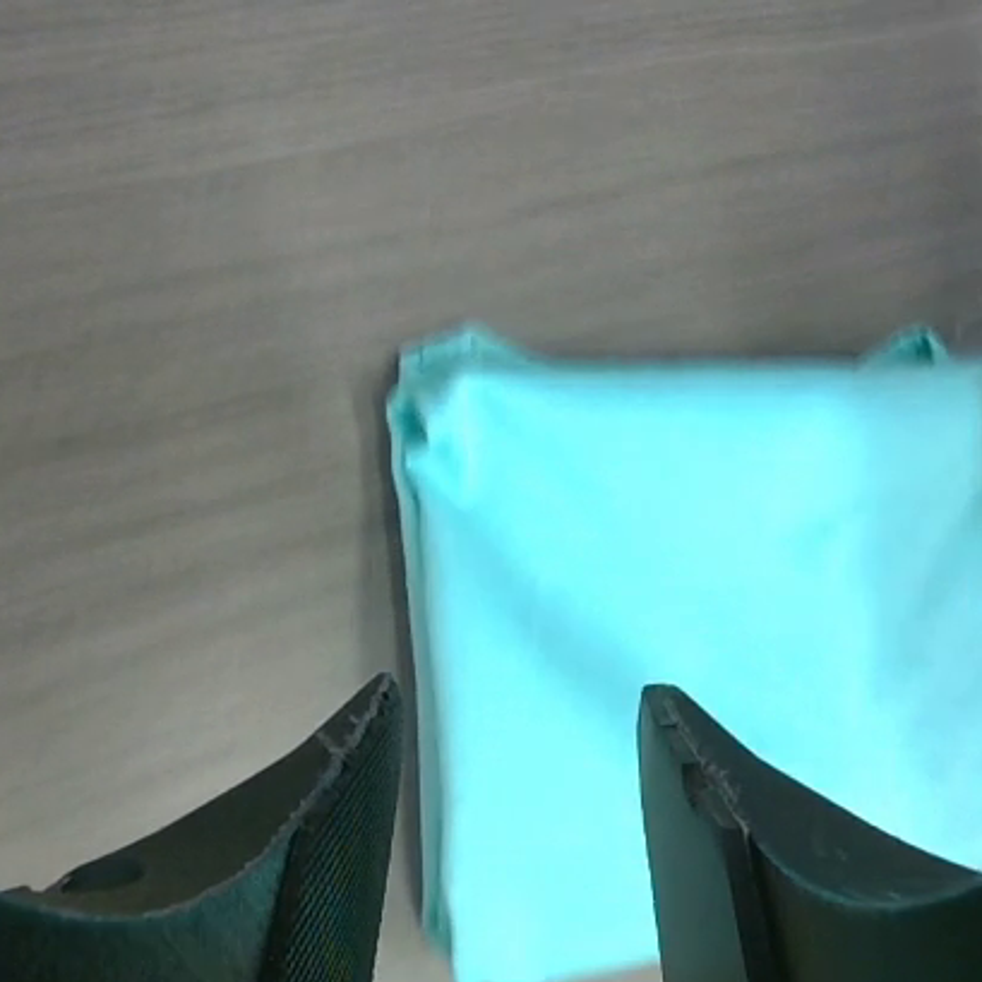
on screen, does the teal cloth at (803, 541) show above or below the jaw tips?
Above.
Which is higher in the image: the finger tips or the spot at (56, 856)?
The finger tips.
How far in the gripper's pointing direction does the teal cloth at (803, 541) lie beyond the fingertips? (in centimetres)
Roughly 11.3 cm.
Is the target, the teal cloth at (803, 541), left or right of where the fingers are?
Right.
